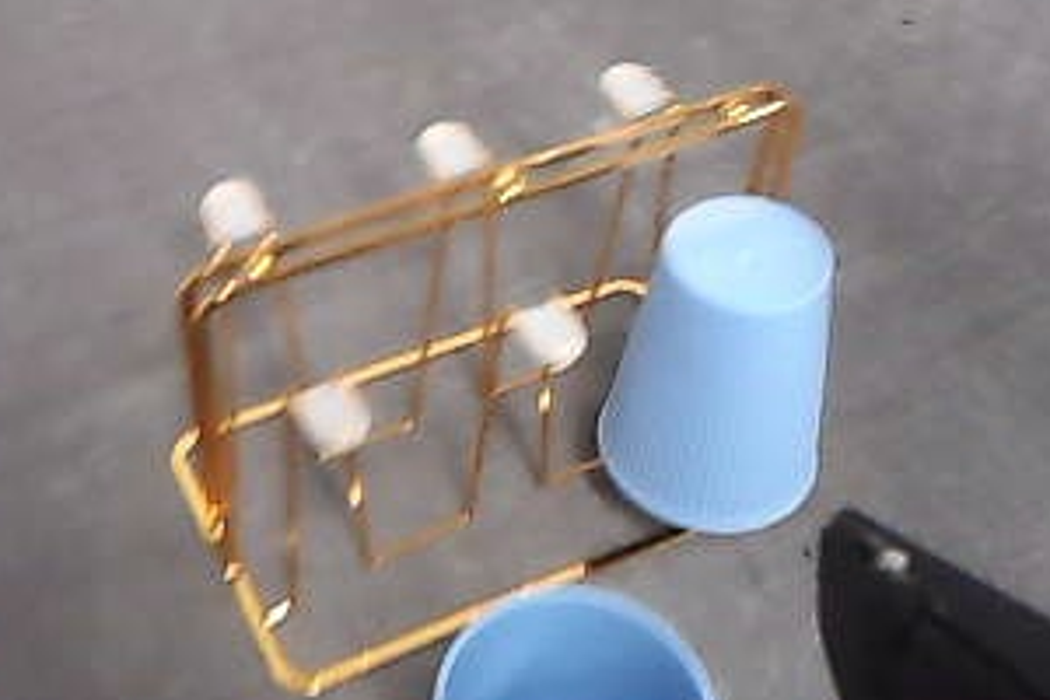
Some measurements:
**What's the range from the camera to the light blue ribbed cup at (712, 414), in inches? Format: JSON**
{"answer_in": 22.3}

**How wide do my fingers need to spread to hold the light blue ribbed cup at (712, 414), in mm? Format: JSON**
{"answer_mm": 71}

